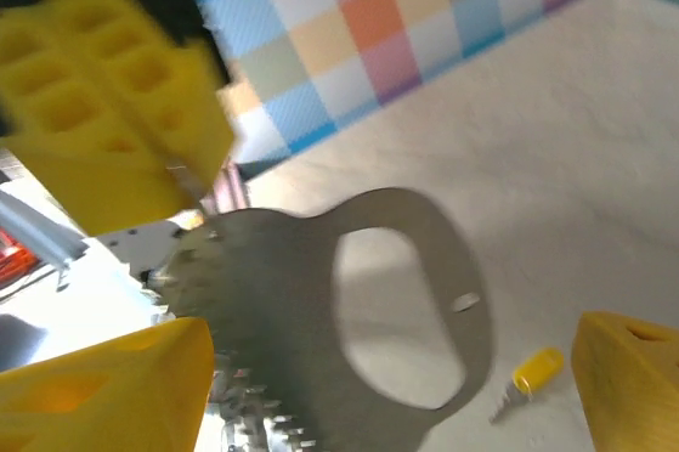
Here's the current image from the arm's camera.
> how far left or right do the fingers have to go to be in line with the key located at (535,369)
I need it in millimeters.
128 mm to the right
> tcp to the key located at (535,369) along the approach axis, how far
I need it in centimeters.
Around 22.0 cm
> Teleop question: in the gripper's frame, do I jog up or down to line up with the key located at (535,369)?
Down
